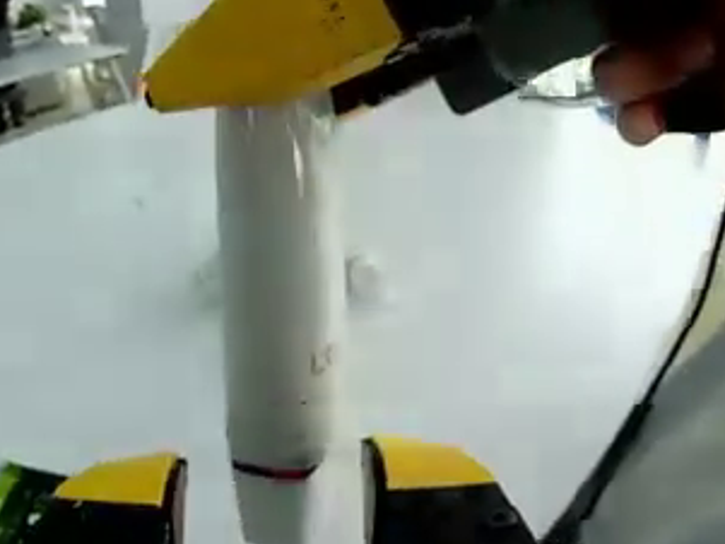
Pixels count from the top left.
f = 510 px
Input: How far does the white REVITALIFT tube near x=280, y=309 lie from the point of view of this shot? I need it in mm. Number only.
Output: 109
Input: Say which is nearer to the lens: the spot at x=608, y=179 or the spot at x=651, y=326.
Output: spot at x=651, y=326
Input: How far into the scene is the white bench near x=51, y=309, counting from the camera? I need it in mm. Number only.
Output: 423
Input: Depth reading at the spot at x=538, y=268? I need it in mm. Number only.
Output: 479
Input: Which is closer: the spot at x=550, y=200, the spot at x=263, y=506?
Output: spot at x=263, y=506
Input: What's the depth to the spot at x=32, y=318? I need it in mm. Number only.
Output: 408
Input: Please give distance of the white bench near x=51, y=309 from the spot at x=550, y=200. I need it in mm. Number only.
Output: 567
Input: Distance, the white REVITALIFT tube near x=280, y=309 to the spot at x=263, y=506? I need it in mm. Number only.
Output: 56
